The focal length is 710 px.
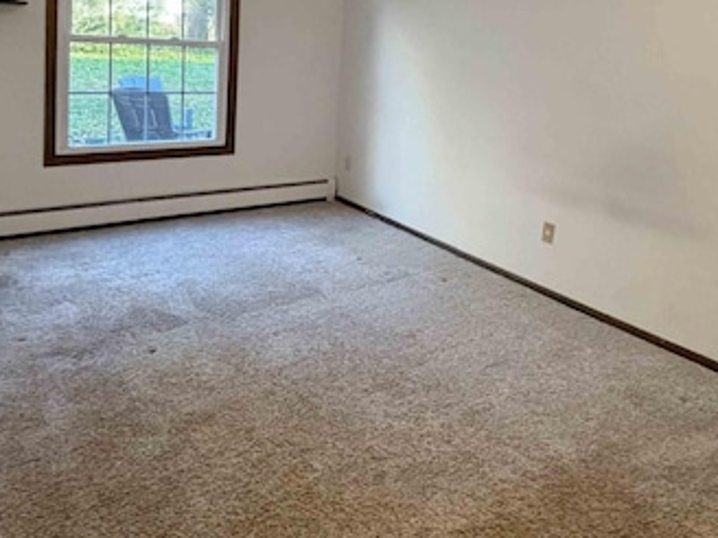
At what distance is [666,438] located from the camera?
102 inches

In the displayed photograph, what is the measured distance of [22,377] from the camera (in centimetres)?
281

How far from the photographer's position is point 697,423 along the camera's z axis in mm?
2709

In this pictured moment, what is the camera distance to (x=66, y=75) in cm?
452

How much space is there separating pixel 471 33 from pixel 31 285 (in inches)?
113

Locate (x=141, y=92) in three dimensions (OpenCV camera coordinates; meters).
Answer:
(-1.51, -1.24, 4.88)

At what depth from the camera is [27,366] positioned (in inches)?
114

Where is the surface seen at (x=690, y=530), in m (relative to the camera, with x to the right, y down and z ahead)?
(0.95, 0.74, 2.10)

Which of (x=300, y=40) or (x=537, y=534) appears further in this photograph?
(x=300, y=40)

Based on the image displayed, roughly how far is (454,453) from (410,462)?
16cm

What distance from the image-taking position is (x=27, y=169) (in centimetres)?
451

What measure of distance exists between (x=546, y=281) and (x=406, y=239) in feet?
3.88

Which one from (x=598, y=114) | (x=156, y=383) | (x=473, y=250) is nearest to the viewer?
(x=156, y=383)

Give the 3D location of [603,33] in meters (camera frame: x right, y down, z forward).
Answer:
(1.22, -1.18, 3.40)

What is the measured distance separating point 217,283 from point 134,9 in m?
2.13

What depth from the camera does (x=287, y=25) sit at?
5.25 metres

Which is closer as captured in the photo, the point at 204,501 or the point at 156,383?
the point at 204,501

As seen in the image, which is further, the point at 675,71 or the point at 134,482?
the point at 675,71

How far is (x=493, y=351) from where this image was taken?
127 inches

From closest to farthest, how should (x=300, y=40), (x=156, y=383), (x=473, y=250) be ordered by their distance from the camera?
(x=156, y=383)
(x=473, y=250)
(x=300, y=40)

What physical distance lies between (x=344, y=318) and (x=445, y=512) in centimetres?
147

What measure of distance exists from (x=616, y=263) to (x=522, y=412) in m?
1.21

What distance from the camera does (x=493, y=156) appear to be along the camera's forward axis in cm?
422
